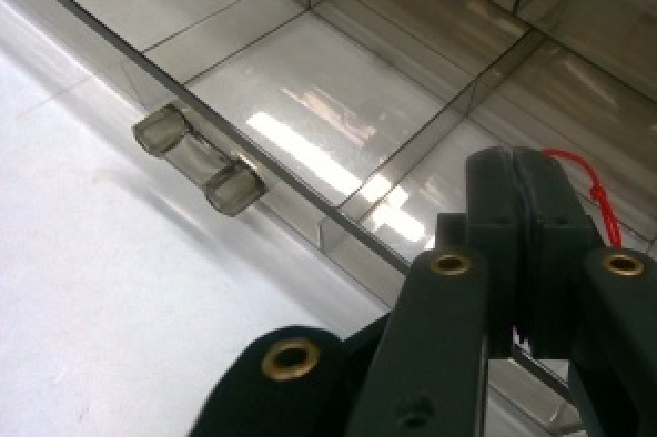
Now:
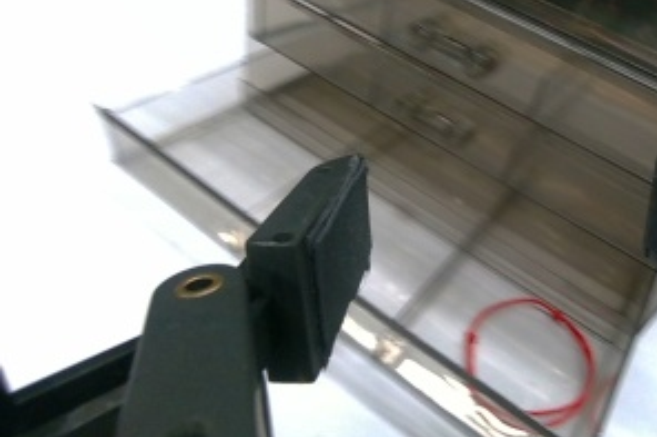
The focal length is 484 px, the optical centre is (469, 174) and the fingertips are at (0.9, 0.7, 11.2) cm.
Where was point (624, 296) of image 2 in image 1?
out of view
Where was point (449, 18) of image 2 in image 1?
out of view
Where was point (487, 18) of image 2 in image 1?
out of view
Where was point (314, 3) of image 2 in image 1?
out of view
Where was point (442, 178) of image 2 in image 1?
[441, 20]
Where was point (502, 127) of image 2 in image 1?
out of view
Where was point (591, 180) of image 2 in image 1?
[651, 22]
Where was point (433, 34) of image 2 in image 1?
out of view
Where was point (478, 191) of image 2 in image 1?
[486, 40]
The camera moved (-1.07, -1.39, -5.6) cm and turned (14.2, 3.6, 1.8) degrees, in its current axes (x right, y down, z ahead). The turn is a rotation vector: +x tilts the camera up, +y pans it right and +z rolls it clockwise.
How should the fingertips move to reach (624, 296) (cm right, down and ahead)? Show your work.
Match in image 1: out of view, so can't triangulate
Depth by eye ≈ 22.2 cm
Right of the camera = (x - centre x) · depth / focal length = (624 - 469) · 22.2 / 484 = 7.1 cm
Down from the camera = (y - centre y) · depth / focal length = (296 - 174) · 22.2 / 484 = 5.6 cm
Offset = (right, down, depth) - fingertips = (7.1, 5.6, 22.2) - (0.9, 0.7, 11.2) = (6.2, 4.9, 11.0) cm
Would the fingertips close on that exact spot? no
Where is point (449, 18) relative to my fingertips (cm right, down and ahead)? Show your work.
Match in image 1: out of view, so can't triangulate
Depth by eye ≈ 18.3 cm
Right of the camera = (x - centre x) · depth / focal length = (449 - 469) · 18.3 / 484 = -0.8 cm
Down from the camera = (y - centre y) · depth / focal length = (18 - 174) · 18.3 / 484 = -5.9 cm
Offset = (right, down, depth) - fingertips = (-0.8, -5.9, 18.3) - (0.9, 0.7, 11.2) = (-1.7, -6.6, 7.1) cm
Would the fingertips close on that exact spot? no
